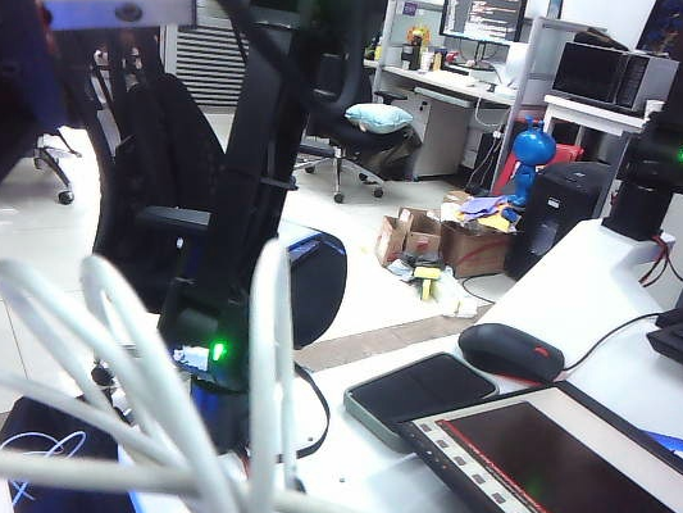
Input: How much distance separates the camera from point (x=413, y=189)? Give it in feet.
Output: 12.6 feet
Input: How much distance separates the camera from point (x=310, y=222)? Give it in feet.
Output: 10.0 feet
Input: How much distance separates the camera from point (x=139, y=200)? Give it in feet.
Output: 4.2 feet
Input: How much distance separates the camera from point (x=579, y=184)? Give it in feet.
Output: 8.3 feet
Input: How much distance separates the camera from point (x=156, y=148)? Give it in feet.
Output: 4.3 feet
Input: How much distance separates the camera from point (x=442, y=60)? Give it in feet.
Output: 12.7 feet
Input: what is distance of point (x=440, y=511) to the camera
Give it in feet.
Output: 1.5 feet
